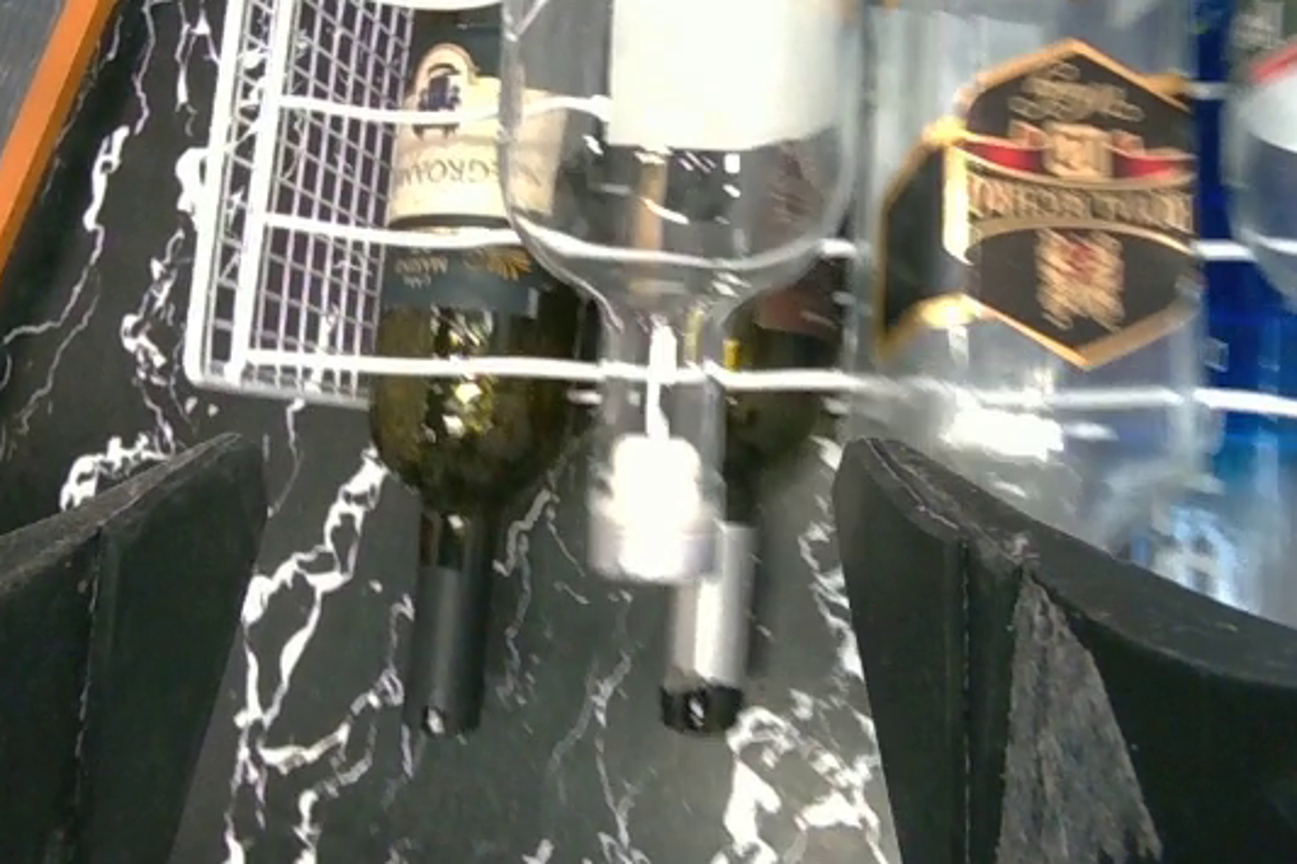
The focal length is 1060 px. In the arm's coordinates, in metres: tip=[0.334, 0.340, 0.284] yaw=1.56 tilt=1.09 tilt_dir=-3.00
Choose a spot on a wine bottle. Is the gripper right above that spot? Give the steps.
Wine bottle: pixel (465, 429)
Where the gripper would land: (710, 498)
Offset right in the image ~ -0.096 m
Offset up in the image ~ 0.029 m
Image right, in the arm's axes = (cos(yaw), sin(yaw)) = (cos(1.56), sin(1.56)) = (0.011, 1.000)
Image up, in the arm's axes = (-sin(yaw), cos(yaw)) = (-1.000, 0.011)
Move = offset right * image right + offset up * image up = -0.096 * (0.011, 1.000) + 0.029 * (-1.000, 0.011) = (-0.030, -0.096) m
Goal = tip + move = (0.334, 0.340) + (-0.030, -0.096) = (0.304, 0.244) m
Length of the move = sqrt((-0.030)**2 + (-0.096)**2) = 0.101 m
Lined up (within 0.02 m)? 0.101 >= 0.02, so no
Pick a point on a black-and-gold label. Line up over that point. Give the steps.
Black-and-gold label: pixel (1040, 198)
Where the gripper would land: (710, 498)
Offset right in the image ~ 0.078 m
Offset up in the image ~ 0.060 m
Image right, in the arm's axes = (cos(yaw), sin(yaw)) = (cos(1.56), sin(1.56)) = (0.011, 1.000)
Image up, in the arm's axes = (-sin(yaw), cos(yaw)) = (-1.000, 0.011)
Move = offset right * image right + offset up * image up = 0.078 * (0.011, 1.000) + 0.060 * (-1.000, 0.011) = (-0.059, 0.079) m
Goal = tip + move = (0.334, 0.340) + (-0.059, 0.079) = (0.275, 0.419) m
Length of the move = sqrt((-0.059)**2 + 0.079**2) = 0.099 m
Already lined up (within 0.02 m)? 0.099 >= 0.02, so no
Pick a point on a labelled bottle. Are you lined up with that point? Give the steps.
Labelled bottle: pixel (1032, 290)
Where the gripper would land: (710, 498)
Offset right in the image ~ 0.076 m
Offset up in the image ~ 0.040 m
Image right, in the arm's axes = (cos(yaw), sin(yaw)) = (cos(1.56), sin(1.56)) = (0.011, 1.000)
Image up, in the arm's axes = (-sin(yaw), cos(yaw)) = (-1.000, 0.011)
Move = offset right * image right + offset up * image up = 0.076 * (0.011, 1.000) + 0.040 * (-1.000, 0.011) = (-0.039, 0.076) m
Goal = tip + move = (0.334, 0.340) + (-0.039, 0.076) = (0.295, 0.416) m
Length of the move = sqrt((-0.039)**2 + 0.076**2) = 0.085 m
Lined up (within 0.02 m)? 0.085 >= 0.02, so no
